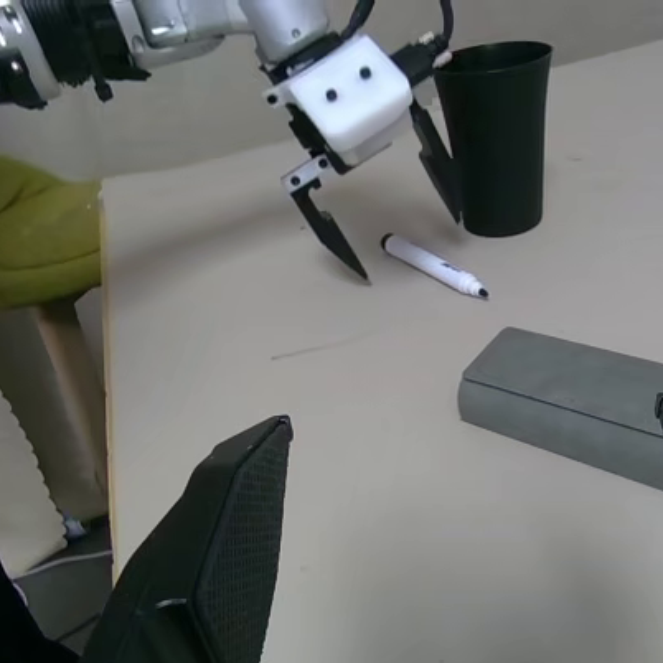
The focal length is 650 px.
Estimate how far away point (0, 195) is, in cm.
94.9
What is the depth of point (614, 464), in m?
0.287
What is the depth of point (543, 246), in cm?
46.4
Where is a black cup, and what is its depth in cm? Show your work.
Position in the image: (493, 136)
Edges: (493, 43), (493, 236)
Apparent size = 236 − 43 = 193 px
Physical size ≈ 13.4 cm
Distance = focal length × physical size / apparent size = 650 × 13.4 / 193 = 45.1 cm
